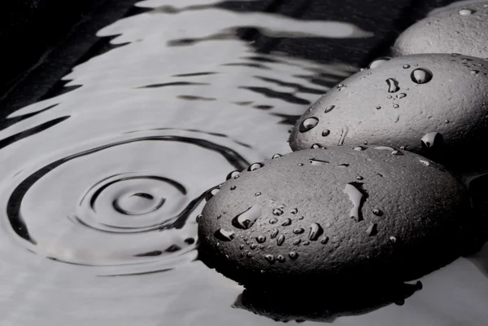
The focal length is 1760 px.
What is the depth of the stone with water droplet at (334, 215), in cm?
45.3
